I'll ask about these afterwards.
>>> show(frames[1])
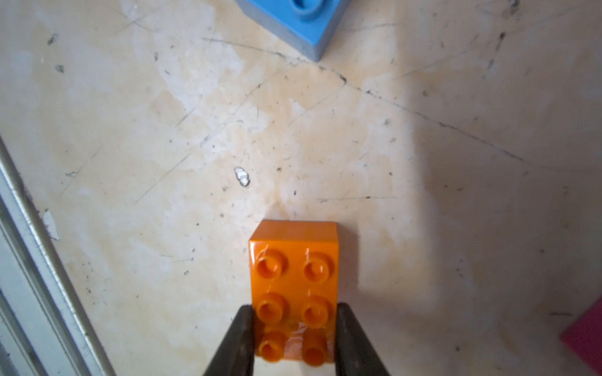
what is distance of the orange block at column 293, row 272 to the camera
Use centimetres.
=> From the look of it, the orange block at column 293, row 272 is 8.3 cm from the camera.
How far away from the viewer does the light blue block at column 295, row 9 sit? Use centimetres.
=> Looking through the camera, the light blue block at column 295, row 9 is about 6.5 cm away.
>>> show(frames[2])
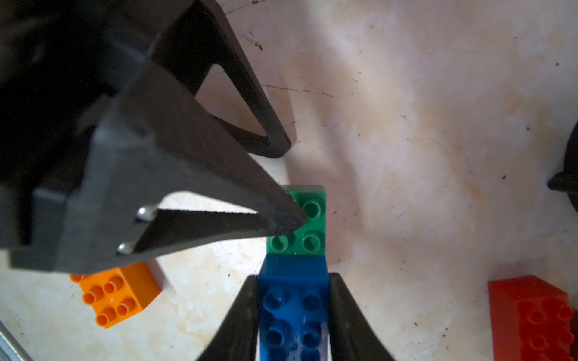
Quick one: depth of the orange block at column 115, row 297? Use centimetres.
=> Along the camera's viewing axis, the orange block at column 115, row 297 is 13.9 cm out.
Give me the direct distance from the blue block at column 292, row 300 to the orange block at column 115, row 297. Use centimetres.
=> The real-world distance between the blue block at column 292, row 300 and the orange block at column 115, row 297 is approximately 13.5 cm.
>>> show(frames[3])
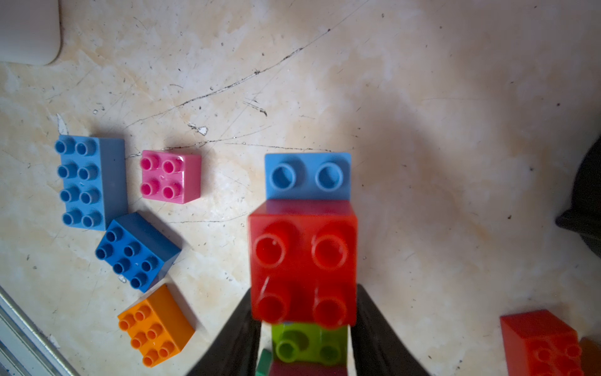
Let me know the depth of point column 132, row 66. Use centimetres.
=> The distance from the camera to point column 132, row 66 is 15.8 cm.
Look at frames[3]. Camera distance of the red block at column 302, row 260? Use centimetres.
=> In camera coordinates, the red block at column 302, row 260 has a depth of 6.3 cm.
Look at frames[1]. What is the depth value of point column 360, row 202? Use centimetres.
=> Seen from the camera, point column 360, row 202 lies at a depth of 9.8 cm.
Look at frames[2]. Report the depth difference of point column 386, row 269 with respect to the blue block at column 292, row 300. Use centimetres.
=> Along the optical axis, point column 386, row 269 is offset behind the blue block at column 292, row 300 by 6.2 cm.
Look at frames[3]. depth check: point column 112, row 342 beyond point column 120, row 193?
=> yes
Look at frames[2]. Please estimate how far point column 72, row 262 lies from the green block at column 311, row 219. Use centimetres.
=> Measured in 3D, the distance from point column 72, row 262 to the green block at column 311, row 219 is 8.5 cm.
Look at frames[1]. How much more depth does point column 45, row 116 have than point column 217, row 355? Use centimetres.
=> The difference in camera distance, point column 45, row 116 minus point column 217, row 355, is 3.5 cm.
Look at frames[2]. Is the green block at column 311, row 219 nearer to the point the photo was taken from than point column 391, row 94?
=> yes
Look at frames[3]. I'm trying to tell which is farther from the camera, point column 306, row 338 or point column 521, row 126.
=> Out of point column 306, row 338 and point column 521, row 126, the one further from the camera is point column 521, row 126.
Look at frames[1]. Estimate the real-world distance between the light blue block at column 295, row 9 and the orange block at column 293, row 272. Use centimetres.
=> The segment joining the light blue block at column 295, row 9 and the orange block at column 293, row 272 has a length of 7.5 cm.
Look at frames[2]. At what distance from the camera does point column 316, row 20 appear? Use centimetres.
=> Point column 316, row 20 sits 13.2 cm from the camera.
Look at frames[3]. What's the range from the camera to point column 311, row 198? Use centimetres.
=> Relative to the camera, point column 311, row 198 sits at a depth of 7.6 cm.
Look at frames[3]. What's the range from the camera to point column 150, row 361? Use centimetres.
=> The range from the camera to point column 150, row 361 is 16.6 cm.
